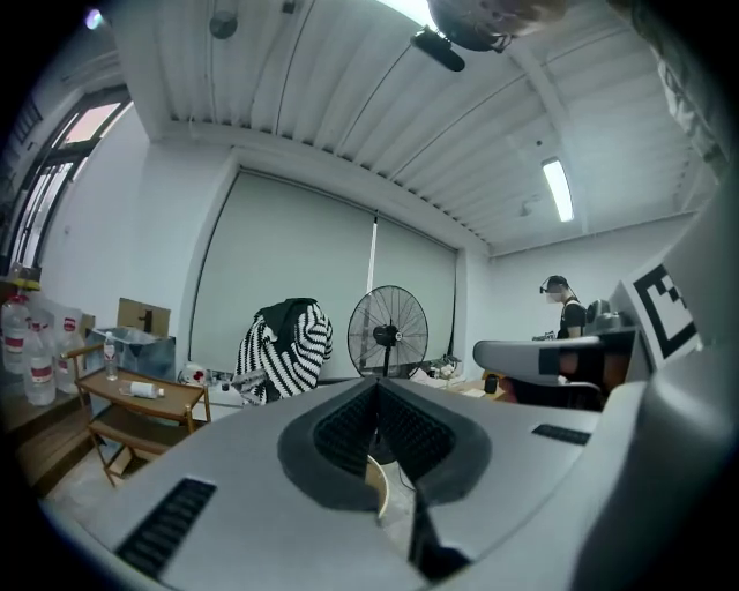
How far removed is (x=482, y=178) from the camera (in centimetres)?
164.8

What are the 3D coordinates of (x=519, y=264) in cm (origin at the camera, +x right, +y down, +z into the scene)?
(275.9, -55.3, 265.3)

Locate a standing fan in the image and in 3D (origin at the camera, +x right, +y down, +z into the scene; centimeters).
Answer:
[387,334], at (12.3, 29.8, 127.9)

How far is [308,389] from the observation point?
0.948m

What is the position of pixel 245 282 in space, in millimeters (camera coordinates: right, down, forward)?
(-1148, -112, 1392)

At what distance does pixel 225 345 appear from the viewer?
1249mm

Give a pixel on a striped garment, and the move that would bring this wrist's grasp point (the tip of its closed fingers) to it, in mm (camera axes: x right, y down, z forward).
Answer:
[289, 351], offset (-500, 291, 856)

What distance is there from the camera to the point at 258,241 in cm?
146.9

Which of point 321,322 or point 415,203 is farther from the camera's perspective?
point 415,203

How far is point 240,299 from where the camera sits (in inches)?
53.55

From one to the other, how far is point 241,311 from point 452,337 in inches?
114.34

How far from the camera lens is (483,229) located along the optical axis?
8.641 ft

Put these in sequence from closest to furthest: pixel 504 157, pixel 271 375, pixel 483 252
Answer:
pixel 271 375 → pixel 504 157 → pixel 483 252

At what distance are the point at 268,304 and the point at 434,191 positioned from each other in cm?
237.9

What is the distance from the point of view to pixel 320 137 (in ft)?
4.587

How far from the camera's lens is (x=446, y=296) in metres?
2.701

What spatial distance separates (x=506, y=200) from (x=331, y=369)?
307.6 cm

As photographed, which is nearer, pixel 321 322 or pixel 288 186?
pixel 321 322

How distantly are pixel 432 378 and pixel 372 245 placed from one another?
6.520ft
